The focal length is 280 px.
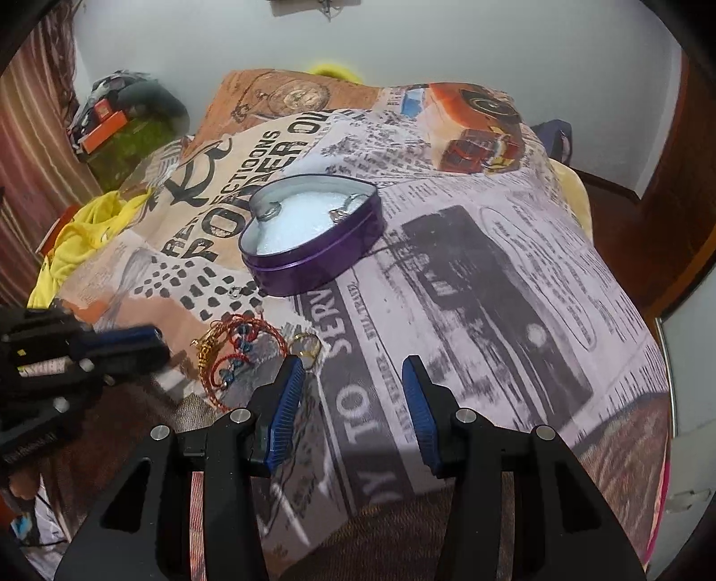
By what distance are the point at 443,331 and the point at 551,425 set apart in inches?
2.99

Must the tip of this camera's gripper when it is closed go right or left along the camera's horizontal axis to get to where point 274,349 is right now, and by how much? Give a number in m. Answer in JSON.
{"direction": "left", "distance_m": 0.042}

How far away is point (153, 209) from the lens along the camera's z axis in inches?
9.40

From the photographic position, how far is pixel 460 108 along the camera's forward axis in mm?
434

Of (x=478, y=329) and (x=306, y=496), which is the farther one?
(x=478, y=329)

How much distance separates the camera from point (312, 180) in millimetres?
206

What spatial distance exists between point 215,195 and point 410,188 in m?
0.200

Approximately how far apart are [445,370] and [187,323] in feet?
0.524

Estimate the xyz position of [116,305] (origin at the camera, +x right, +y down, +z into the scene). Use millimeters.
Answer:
(-174, 7, 152)

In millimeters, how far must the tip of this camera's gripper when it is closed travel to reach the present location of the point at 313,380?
19

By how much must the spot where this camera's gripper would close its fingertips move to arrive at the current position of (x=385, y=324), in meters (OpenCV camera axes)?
(0.018, -0.021, 0.015)

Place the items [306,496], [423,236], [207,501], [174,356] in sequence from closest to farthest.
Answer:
[207,501] < [306,496] < [174,356] < [423,236]

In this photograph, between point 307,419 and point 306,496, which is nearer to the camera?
point 306,496

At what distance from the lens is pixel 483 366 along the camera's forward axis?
0.119 m

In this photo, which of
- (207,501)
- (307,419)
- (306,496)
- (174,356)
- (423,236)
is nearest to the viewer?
(207,501)

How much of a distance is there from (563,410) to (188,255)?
281 mm

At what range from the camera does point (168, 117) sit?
3.738 ft

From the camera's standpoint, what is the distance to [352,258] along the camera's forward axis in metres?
0.176

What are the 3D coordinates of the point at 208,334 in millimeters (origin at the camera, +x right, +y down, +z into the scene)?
(-87, 24, 154)

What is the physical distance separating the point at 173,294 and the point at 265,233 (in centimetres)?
8.0

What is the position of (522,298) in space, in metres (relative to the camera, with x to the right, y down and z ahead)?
(0.102, 0.002, 0.140)

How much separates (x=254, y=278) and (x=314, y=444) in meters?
0.108

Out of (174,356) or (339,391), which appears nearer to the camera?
(339,391)

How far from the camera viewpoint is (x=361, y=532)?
79 mm

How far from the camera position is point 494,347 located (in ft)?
0.407

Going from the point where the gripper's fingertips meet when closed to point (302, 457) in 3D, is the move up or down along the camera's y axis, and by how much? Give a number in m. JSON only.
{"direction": "down", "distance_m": 0.035}

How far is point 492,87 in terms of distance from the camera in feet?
2.940
